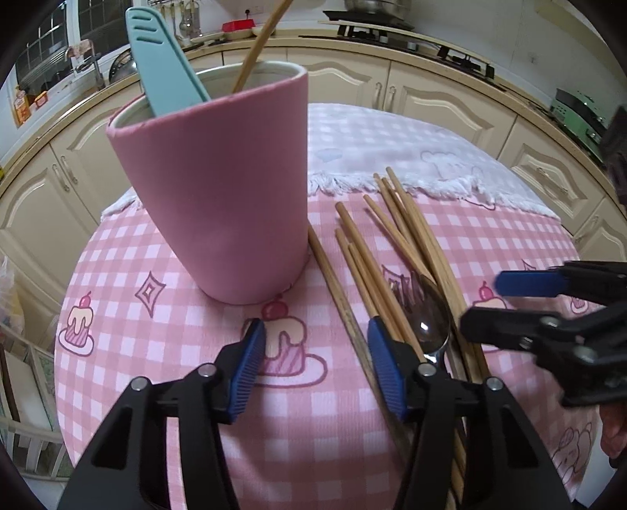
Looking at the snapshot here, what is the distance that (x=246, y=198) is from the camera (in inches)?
3.00

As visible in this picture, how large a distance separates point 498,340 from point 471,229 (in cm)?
12.2

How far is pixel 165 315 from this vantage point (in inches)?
4.93

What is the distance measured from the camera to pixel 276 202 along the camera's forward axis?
0.288 feet

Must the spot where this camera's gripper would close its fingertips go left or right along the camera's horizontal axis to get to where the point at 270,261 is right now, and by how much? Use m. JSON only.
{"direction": "left", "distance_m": 0.021}

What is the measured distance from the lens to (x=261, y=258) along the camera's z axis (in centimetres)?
10.5

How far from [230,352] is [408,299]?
10.1 centimetres

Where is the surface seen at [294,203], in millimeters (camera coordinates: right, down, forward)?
(-9, -25, 100)

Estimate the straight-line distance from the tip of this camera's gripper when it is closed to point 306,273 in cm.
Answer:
3.3

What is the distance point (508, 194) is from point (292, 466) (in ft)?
1.05

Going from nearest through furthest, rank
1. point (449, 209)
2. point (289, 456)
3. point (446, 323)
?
point (289, 456), point (446, 323), point (449, 209)

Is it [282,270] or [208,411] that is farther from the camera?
[282,270]

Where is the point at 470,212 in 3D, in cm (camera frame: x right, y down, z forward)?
(14.2, -4.6, 18.7)

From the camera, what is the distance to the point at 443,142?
258mm

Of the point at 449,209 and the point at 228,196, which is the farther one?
the point at 449,209

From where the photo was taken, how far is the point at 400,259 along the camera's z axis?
0.508 feet

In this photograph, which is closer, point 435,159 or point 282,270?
point 282,270

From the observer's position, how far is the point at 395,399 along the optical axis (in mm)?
72

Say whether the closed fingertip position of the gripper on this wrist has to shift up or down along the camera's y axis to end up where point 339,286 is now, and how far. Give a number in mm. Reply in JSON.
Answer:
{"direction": "up", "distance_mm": 21}

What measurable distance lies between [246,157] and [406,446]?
0.469 feet

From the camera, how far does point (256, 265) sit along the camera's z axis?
0.11 meters

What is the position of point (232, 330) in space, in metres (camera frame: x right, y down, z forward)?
(-0.046, 0.037, 0.124)

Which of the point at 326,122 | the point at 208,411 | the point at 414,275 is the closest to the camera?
the point at 208,411

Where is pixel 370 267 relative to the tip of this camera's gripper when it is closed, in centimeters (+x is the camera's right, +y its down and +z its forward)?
(3.3, -3.2, 1.2)

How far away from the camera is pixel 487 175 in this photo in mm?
222

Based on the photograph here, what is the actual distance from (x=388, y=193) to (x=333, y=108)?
201 mm

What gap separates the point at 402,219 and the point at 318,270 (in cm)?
7.7
